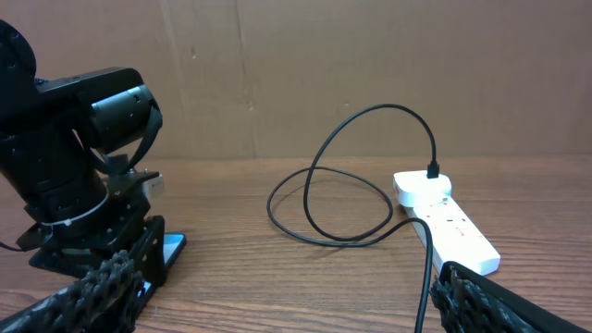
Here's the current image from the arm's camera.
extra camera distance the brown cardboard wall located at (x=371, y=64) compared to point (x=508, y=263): 0.214 metres.
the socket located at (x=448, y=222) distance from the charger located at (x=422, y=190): 0.050 metres.
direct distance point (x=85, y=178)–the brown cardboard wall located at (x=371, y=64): 0.472 metres.
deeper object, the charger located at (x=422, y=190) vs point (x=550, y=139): Point (x=550, y=139).
